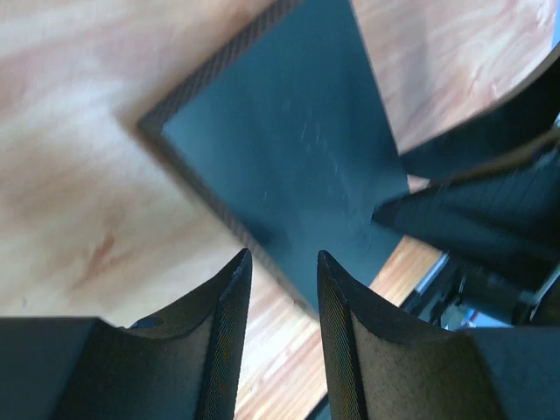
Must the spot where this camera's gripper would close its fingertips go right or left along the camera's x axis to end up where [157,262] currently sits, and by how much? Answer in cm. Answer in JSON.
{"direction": "left", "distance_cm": 5.3}

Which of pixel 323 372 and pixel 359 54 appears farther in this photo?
pixel 323 372

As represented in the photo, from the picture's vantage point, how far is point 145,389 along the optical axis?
0.147 feet

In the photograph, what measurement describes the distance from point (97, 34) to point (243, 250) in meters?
0.094

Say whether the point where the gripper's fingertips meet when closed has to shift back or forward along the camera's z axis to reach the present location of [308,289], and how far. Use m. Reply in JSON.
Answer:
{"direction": "forward", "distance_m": 0.026}

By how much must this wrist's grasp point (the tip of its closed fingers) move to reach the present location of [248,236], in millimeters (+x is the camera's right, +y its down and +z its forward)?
(-14, -10, -6)

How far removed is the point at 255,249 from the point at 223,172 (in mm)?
46

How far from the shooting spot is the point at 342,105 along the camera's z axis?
0.508ft

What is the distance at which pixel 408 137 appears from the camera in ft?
0.808

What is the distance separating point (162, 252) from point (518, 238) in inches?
6.05

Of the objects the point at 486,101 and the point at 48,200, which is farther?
the point at 486,101

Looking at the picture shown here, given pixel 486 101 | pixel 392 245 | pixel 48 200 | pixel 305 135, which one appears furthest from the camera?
pixel 486 101

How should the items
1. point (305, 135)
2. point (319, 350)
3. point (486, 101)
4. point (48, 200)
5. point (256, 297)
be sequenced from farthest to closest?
point (486, 101), point (319, 350), point (256, 297), point (305, 135), point (48, 200)

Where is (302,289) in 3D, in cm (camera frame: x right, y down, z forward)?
(0.8, 3.9, 17.2)

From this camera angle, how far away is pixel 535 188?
0.134 metres

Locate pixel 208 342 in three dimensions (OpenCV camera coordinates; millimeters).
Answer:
(-15, 25, 66)

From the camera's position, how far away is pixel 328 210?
167 millimetres

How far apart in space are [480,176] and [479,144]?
0.077 m

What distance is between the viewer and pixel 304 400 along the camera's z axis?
0.249m

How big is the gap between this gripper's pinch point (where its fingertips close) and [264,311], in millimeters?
61

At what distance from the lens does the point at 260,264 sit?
0.183m

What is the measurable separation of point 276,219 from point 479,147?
140mm

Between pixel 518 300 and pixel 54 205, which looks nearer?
pixel 54 205

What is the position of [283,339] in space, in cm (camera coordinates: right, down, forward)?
(-0.1, 8.0, 21.5)

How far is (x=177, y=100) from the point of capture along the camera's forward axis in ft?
0.385

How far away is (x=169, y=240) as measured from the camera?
5.71 inches

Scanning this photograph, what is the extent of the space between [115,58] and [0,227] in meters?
0.066
